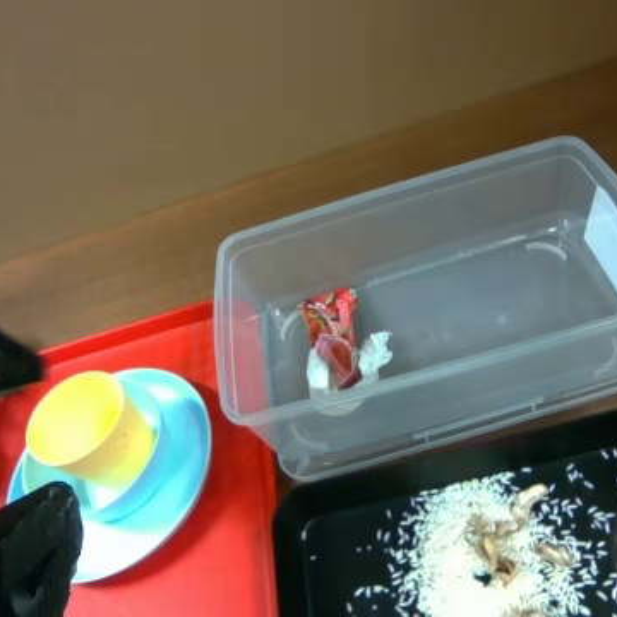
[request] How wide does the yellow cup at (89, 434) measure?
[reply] 9.2 cm
